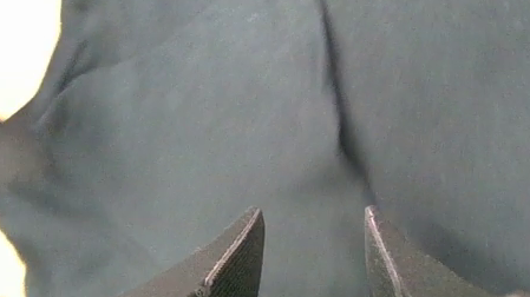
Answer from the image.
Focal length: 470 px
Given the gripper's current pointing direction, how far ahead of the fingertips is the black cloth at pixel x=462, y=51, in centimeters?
6.9 cm more.

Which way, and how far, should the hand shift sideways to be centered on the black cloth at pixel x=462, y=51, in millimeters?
Best guess: 59 mm to the right.

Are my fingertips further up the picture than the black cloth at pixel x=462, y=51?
No.

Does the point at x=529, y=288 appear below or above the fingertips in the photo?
In the photo, the point at x=529, y=288 is below the fingertips.

